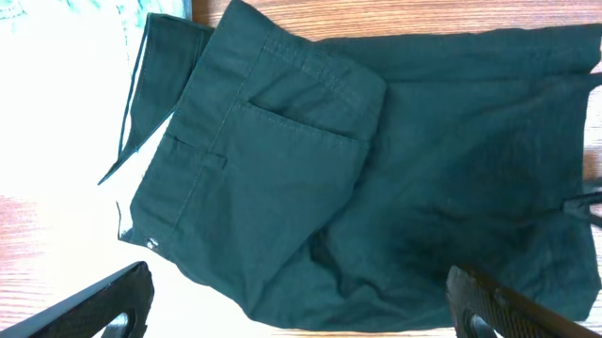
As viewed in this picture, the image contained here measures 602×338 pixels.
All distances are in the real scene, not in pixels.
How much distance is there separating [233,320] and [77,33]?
0.33m

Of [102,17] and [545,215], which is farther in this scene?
[545,215]

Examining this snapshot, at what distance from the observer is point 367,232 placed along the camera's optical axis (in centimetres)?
30.6

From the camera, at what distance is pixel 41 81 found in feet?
0.97

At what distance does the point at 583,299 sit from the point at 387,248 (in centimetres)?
19.8

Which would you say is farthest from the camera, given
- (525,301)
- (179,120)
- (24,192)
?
(24,192)

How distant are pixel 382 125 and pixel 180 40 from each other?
0.668ft

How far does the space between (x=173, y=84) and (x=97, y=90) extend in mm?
87

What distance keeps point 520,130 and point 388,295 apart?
21.2 centimetres

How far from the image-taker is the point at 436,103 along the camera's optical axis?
30.0 centimetres

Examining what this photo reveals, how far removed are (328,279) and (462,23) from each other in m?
0.28

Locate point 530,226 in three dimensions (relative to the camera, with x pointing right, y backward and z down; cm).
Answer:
(23.2, -30.6, 5.8)

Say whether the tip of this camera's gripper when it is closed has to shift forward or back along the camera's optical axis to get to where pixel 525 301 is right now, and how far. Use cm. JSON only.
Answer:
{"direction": "back", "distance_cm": 2.7}

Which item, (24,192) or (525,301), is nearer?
(525,301)

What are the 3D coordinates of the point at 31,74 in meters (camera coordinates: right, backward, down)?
(-0.264, -0.295, -0.093)

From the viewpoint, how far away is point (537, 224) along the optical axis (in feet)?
1.00

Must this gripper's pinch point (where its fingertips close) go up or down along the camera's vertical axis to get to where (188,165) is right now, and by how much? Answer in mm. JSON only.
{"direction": "up", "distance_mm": 37}

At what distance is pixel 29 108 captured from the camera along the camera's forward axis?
0.30 meters

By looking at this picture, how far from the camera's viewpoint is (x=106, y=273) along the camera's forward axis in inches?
12.94

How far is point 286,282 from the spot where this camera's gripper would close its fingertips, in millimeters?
207

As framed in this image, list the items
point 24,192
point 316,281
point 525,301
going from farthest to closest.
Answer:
1. point 24,192
2. point 316,281
3. point 525,301

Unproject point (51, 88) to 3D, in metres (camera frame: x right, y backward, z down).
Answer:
(-0.246, -0.297, -0.080)

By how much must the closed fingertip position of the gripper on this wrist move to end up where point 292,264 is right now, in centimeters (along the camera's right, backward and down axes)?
(-0.8, -19.2, 5.5)

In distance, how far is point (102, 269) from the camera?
328mm

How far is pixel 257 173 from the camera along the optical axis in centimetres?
27.0

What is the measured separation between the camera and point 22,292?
33.0 centimetres
